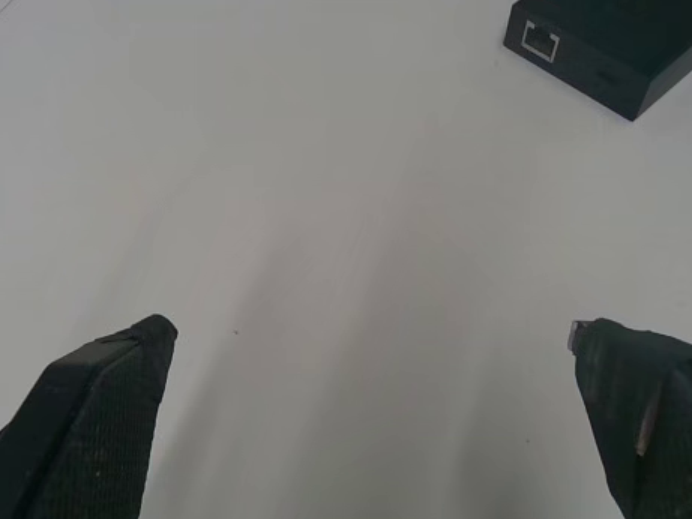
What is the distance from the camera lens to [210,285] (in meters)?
0.19

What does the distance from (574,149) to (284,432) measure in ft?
0.44

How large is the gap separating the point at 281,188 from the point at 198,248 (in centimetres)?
3.5

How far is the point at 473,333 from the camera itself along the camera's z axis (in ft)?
0.56

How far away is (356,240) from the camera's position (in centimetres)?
19.4

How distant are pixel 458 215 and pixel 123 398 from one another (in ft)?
0.45

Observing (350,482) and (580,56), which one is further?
(580,56)

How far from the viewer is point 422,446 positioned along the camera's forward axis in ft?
0.51

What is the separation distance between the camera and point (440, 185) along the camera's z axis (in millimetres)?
201

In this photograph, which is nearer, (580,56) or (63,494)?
(63,494)

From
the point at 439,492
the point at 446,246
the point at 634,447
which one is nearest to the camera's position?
the point at 634,447

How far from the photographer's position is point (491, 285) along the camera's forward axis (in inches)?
7.04

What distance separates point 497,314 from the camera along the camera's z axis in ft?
0.57

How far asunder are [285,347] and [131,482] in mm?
100

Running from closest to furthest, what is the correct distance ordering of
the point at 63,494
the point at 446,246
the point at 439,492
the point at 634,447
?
the point at 63,494 < the point at 634,447 < the point at 439,492 < the point at 446,246

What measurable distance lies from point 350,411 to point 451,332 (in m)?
0.04

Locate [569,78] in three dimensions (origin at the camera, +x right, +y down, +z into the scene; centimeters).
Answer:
(7.7, -6.3, 21.0)

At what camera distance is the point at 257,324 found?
0.600ft

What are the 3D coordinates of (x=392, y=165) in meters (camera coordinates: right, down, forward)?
(0.016, -0.032, 0.207)

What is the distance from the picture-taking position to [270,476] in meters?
0.16

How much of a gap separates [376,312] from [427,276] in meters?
0.02

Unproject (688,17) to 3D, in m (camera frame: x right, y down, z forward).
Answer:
(0.111, -0.078, 0.198)
